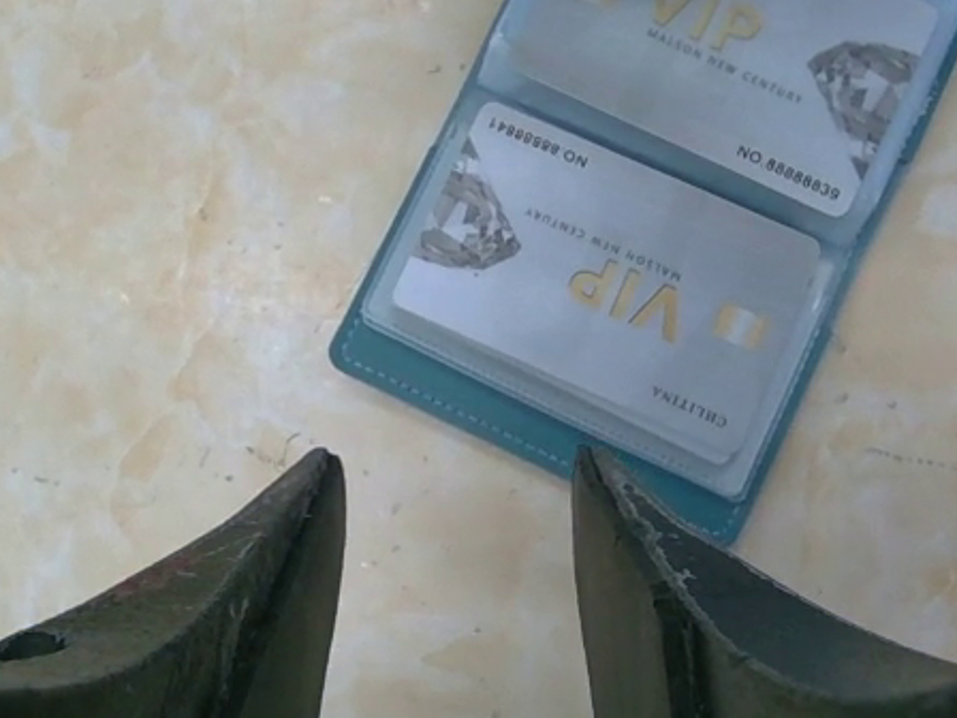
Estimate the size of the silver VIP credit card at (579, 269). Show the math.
Real size ≈ 9.0 cm
Opposite edges: (432, 204), (794, 364)
Size in pixels = √((794 - 432)² + (364 - 204)²) = 396 px
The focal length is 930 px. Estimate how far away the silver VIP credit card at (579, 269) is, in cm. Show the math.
Depth = focal length × real size / size in pixels = 930 × 9.0 / 396 = 21.1 cm
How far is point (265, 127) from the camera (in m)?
0.230
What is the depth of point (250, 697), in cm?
8.3
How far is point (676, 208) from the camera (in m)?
0.212
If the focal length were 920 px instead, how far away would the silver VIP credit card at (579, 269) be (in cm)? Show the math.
Depth = focal length × real size / size in pixels = 920 × 9.0 / 396 = 20.9 cm
